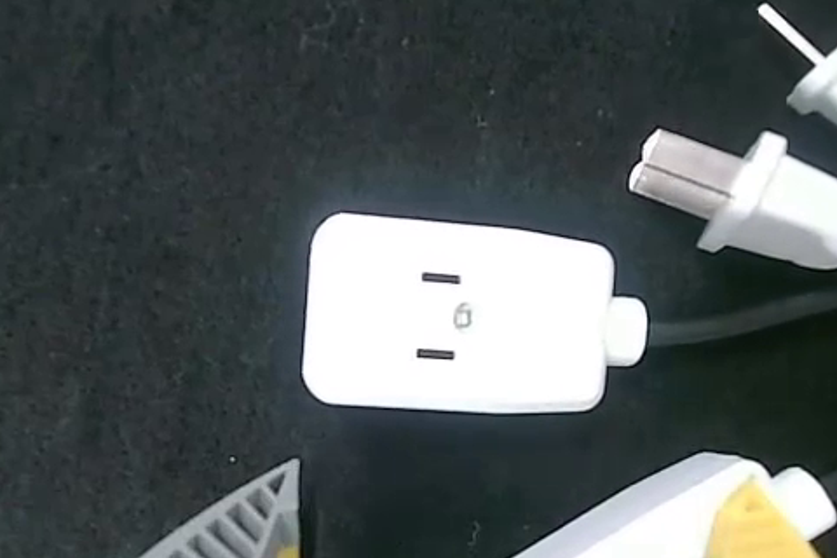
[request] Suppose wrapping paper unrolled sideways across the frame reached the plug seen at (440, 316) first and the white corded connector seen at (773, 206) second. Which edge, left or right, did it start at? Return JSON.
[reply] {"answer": "left"}
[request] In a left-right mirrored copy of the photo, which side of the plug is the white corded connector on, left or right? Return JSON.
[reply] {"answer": "left"}
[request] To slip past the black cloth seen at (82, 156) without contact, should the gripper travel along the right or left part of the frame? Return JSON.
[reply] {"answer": "right"}
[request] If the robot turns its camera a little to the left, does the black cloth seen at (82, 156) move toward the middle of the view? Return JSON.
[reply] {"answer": "yes"}
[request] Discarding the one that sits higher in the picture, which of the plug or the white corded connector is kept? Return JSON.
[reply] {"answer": "the plug"}
